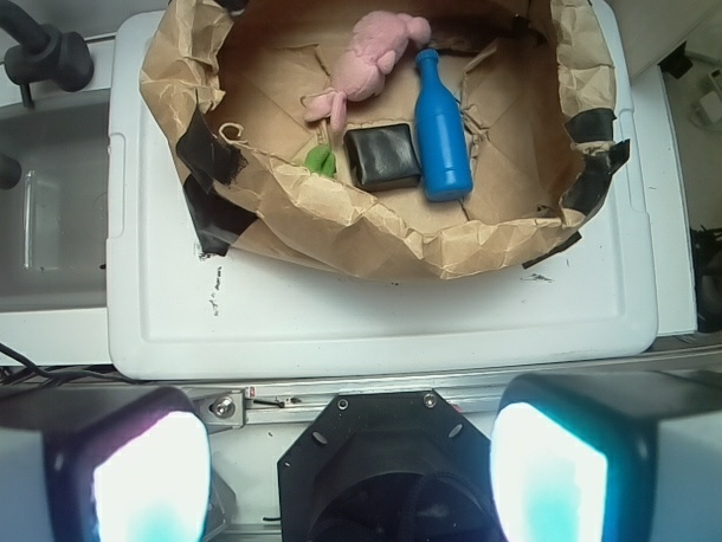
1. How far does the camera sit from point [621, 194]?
Point [621, 194] sits 31.3 centimeters from the camera.
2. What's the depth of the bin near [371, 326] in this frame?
The picture puts the bin near [371, 326] at a depth of 29.2 centimeters.
